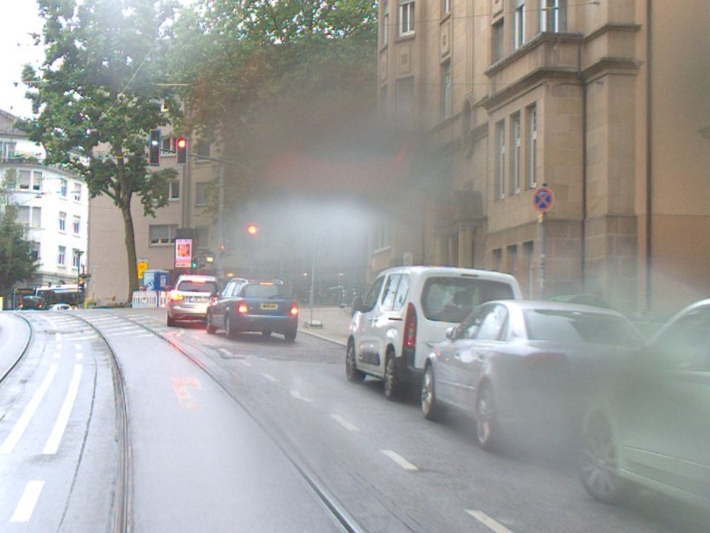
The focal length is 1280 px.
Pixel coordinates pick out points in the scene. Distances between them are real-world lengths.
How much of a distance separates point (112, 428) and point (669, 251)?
775 inches

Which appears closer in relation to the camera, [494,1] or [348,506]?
[348,506]

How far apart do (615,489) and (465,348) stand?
4055 mm

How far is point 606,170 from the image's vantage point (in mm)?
29734

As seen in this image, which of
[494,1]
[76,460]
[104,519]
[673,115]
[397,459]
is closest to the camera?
[104,519]

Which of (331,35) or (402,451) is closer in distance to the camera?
(402,451)

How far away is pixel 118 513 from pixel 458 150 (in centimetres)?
3318

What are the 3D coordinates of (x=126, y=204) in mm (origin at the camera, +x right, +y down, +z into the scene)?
(-14175, -3657, 78336)

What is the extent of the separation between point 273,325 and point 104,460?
68.5 ft

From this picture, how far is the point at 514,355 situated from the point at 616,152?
715 inches

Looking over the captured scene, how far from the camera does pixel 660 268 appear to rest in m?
29.6

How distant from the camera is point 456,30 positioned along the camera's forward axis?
41.1 metres

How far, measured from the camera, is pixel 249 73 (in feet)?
229

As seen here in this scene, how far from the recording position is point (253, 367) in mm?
20843

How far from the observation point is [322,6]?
74.8 metres

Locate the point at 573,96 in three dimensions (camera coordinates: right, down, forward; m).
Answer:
(5.08, -3.80, 30.77)

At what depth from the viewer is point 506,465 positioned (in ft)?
36.3

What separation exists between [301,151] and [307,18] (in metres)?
7.34

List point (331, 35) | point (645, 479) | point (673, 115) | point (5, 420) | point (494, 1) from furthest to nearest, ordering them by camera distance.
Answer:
point (331, 35)
point (494, 1)
point (673, 115)
point (5, 420)
point (645, 479)

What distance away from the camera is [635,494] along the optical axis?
9.66 metres

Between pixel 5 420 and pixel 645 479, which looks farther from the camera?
pixel 5 420

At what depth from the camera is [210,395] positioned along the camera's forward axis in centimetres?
1581

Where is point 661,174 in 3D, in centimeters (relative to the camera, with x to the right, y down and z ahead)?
(683, -197, 2976)
